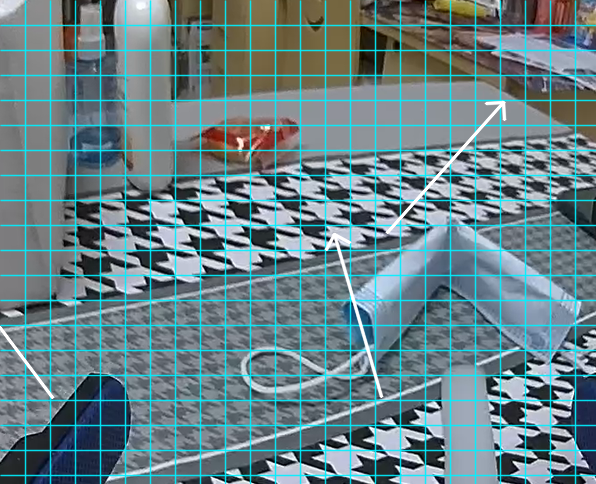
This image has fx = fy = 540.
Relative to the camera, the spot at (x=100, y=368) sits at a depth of 24.8 cm.
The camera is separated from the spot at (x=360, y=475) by 20.9 cm.
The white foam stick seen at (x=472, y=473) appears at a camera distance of 19.8 cm.
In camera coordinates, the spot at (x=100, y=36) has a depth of 36.7 cm.
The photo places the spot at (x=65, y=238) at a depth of 33.3 cm.
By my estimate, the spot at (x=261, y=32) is 178.6 cm from the camera.
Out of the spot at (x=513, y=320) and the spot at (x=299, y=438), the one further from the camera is the spot at (x=513, y=320).
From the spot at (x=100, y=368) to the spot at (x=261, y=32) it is 173.1 cm.
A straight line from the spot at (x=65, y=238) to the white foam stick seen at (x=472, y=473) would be 28.0 cm long.
